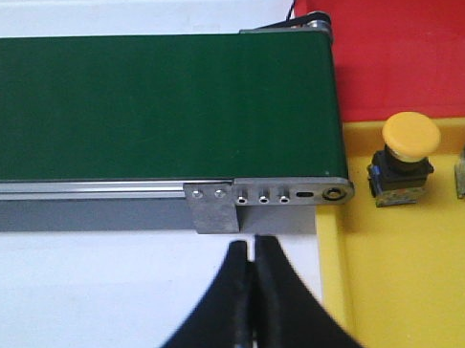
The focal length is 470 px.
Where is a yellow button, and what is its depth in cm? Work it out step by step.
Location: (410, 134)
Edge pixels: (392, 115), (429, 153)
Apparent span = sqrt((429 - 392)**2 + (153 - 115)**2) = 53 px
Actual span ~ 3.7 cm
Distance from the camera = focal length * actual span / apparent span = 470 * 3.7 / 53 = 32.8 cm
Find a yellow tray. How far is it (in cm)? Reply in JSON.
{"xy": [442, 282], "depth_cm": 33.3}
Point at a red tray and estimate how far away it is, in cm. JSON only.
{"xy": [447, 26], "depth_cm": 50.1}
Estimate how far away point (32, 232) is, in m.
0.374
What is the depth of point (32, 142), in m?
0.338
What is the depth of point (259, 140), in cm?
33.1
